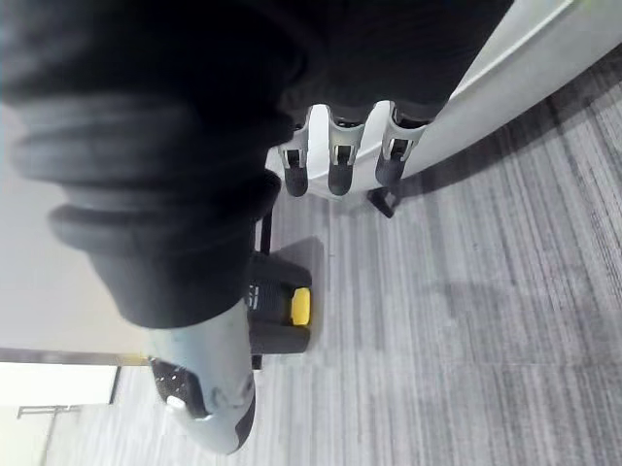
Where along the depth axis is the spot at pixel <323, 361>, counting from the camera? approximately 873 millimeters
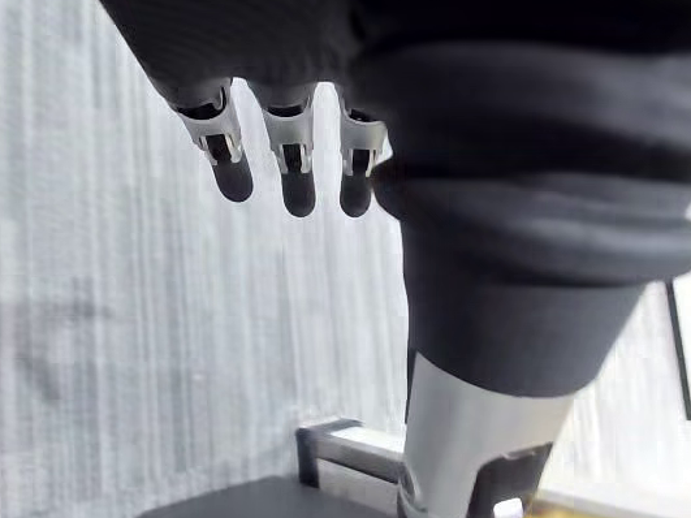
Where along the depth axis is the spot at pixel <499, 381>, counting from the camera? approximately 114 millimeters
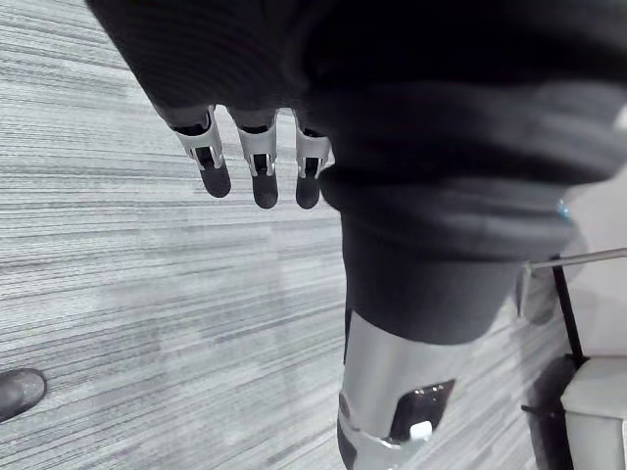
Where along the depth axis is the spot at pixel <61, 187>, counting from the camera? approximately 481 millimeters
